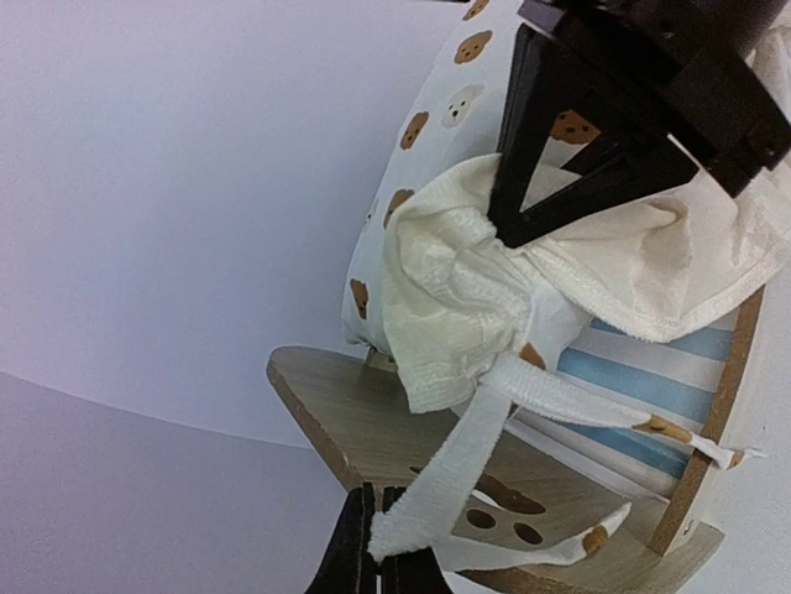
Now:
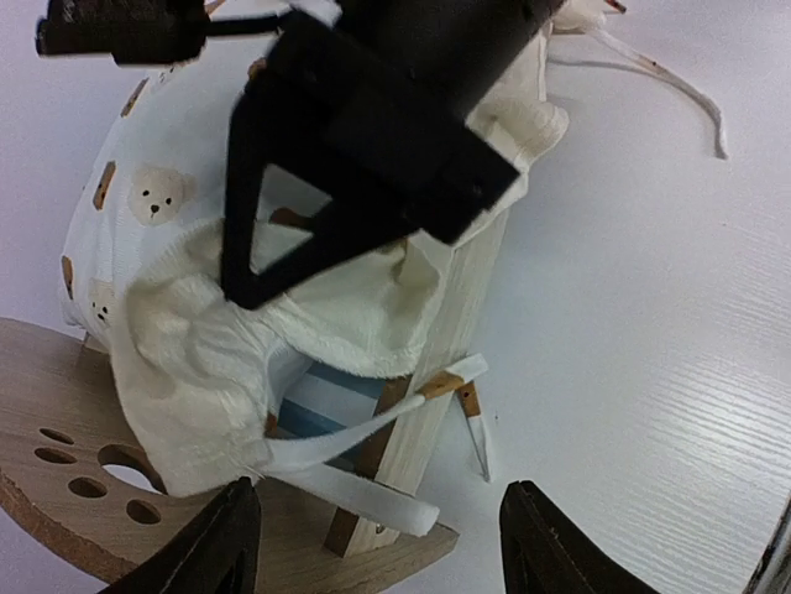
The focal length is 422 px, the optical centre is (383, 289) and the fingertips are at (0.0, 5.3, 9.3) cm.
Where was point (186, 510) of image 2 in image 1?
[556, 527]
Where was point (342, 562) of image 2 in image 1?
[661, 562]
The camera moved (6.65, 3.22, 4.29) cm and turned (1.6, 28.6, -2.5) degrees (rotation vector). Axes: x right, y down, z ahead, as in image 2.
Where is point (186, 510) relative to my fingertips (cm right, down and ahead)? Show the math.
Match in image 1: (556, 527)
Lens distortion: too large to triangulate
Depth by eye: about 14.1 cm
Right of the camera: about -8.0 cm
Down from the camera: about 8.9 cm
From the fingertips = (right, down, depth) - fingertips = (-8.0, 8.9, 14.1) - (0.0, 5.3, 9.3) = (-8.0, 3.6, 4.8) cm
Between the fingers? no
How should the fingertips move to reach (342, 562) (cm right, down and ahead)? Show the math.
Match in image 1: (661, 562)
Lens distortion: too large to triangulate
Depth by eye: about 15.5 cm
Right of the camera: about -1.8 cm
Down from the camera: about 11.7 cm
From the fingertips = (right, down, depth) - fingertips = (-1.8, 11.7, 15.5) - (0.0, 5.3, 9.3) = (-1.8, 6.4, 6.2) cm
Between the fingers? no
